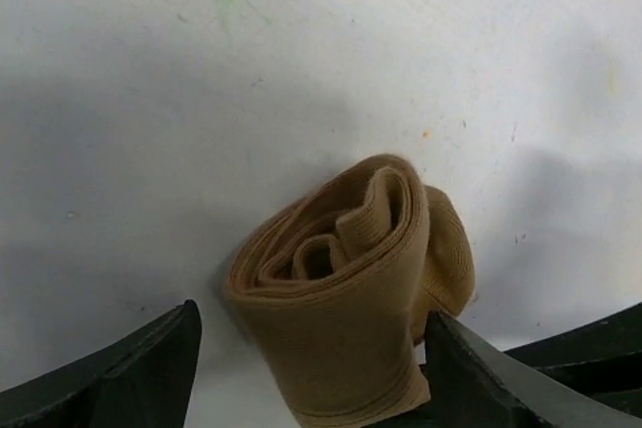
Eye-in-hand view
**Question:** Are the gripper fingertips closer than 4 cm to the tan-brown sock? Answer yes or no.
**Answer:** yes

